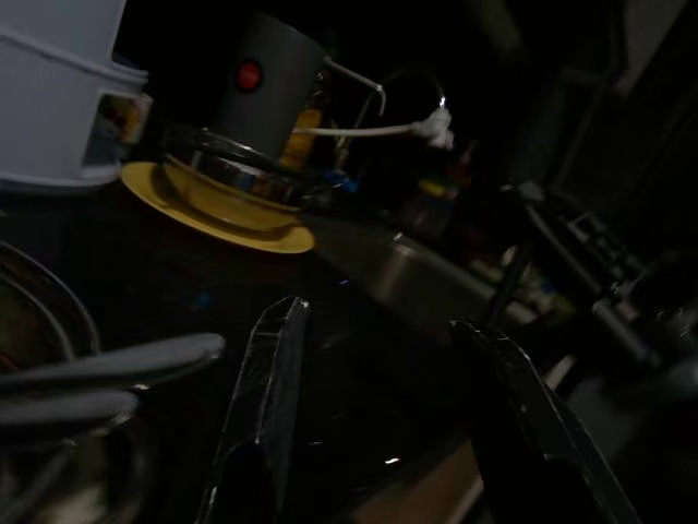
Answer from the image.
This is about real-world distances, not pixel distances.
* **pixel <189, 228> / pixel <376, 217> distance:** 0.677 m.
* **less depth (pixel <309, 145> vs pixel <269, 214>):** Pixel <269, 214>.
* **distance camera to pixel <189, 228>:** 0.411 m.
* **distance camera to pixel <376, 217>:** 1.052 m.
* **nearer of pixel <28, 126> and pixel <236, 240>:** Pixel <28, 126>.
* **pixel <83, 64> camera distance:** 0.324 m.
